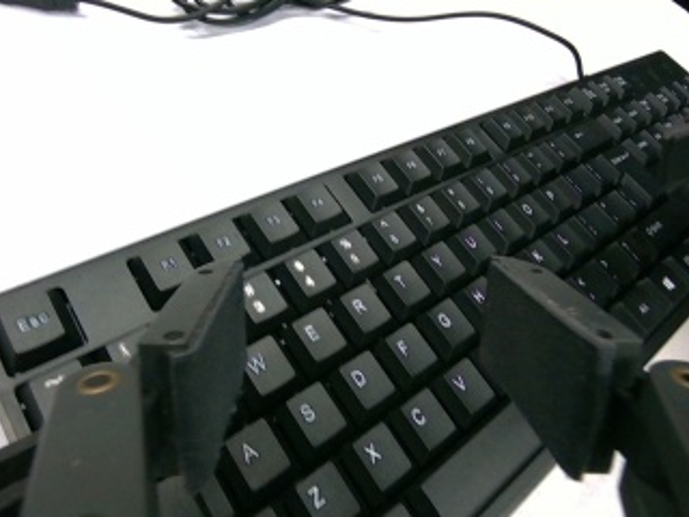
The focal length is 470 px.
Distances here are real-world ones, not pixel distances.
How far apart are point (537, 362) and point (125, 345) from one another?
10.1 cm

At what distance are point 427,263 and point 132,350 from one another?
100 mm

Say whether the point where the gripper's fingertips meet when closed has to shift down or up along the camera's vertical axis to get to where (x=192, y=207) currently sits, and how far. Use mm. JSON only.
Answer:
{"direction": "up", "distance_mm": 27}

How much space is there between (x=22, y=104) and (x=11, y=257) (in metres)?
0.07

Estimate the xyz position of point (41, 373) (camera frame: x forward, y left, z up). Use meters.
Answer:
(0.115, 0.077, -0.029)

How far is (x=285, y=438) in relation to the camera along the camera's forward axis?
12.7cm

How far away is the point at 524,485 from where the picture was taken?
0.468ft

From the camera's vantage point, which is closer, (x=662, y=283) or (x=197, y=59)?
(x=662, y=283)

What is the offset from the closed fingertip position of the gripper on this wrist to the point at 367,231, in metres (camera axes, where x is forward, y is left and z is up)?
(0.057, -0.002, 0.017)

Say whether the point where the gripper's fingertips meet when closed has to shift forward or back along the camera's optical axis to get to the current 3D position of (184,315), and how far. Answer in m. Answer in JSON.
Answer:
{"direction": "back", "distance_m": 0.037}

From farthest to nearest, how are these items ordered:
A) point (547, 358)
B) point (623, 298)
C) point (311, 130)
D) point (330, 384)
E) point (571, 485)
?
point (311, 130)
point (623, 298)
point (571, 485)
point (330, 384)
point (547, 358)

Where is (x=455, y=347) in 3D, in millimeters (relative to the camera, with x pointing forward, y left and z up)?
(154, -36, -29)

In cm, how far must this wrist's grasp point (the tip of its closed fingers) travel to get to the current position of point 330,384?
4.1

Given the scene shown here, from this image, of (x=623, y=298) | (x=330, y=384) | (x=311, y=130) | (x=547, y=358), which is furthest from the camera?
(x=311, y=130)

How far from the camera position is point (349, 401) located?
13.6 cm

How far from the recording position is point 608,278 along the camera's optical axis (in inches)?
7.63

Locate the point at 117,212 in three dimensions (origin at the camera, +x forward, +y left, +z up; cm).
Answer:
(16.8, 8.3, 1.7)

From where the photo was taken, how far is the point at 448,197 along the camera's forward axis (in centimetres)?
18.9

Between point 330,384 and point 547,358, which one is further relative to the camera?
point 330,384

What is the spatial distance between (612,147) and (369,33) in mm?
151

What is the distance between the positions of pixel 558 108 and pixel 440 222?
12.4 cm

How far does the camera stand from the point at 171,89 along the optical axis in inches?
8.20

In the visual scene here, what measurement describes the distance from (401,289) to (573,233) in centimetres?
9.1

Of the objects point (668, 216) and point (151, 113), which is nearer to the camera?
point (151, 113)

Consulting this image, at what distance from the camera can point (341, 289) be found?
156 millimetres

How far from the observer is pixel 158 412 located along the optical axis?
0.07 metres

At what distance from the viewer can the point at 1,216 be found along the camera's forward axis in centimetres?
15.4
